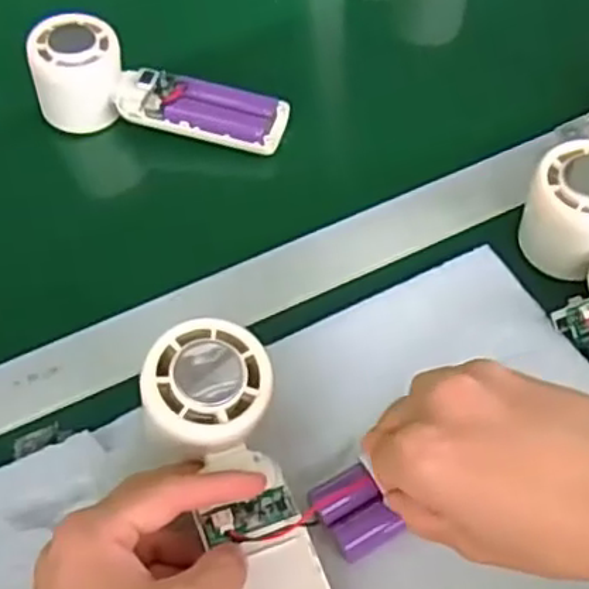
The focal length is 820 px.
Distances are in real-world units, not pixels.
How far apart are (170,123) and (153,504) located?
11.03 inches

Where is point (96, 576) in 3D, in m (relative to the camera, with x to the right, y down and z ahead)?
(-0.070, 0.100, 0.288)

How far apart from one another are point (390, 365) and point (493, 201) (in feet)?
0.453

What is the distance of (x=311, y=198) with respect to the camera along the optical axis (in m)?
1.011

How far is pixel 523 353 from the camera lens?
0.417 meters

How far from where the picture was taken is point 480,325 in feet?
1.405

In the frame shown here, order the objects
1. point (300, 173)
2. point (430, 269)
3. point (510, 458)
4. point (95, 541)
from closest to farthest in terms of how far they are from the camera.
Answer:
point (510, 458) < point (95, 541) < point (430, 269) < point (300, 173)

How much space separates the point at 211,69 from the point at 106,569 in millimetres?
745

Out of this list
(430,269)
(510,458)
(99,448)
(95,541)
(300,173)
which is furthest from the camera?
(300,173)

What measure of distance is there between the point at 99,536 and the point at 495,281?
0.805ft

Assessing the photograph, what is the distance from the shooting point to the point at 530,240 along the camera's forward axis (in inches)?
17.85

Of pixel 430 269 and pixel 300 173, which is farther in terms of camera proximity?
pixel 300 173

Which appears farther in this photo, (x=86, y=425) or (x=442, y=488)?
(x=86, y=425)

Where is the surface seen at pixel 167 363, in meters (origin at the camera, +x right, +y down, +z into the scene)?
(-0.054, 0.030, 0.352)

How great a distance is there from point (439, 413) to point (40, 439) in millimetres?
222

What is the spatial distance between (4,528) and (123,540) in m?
0.097

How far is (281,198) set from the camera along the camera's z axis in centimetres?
102.8

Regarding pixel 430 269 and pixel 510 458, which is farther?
pixel 430 269

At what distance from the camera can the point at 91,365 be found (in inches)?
17.13

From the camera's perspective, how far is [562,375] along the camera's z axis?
406 mm

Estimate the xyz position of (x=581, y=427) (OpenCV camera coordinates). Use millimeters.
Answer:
(94, 44, 272)

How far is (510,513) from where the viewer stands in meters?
0.269

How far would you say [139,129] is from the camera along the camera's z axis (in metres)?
0.544
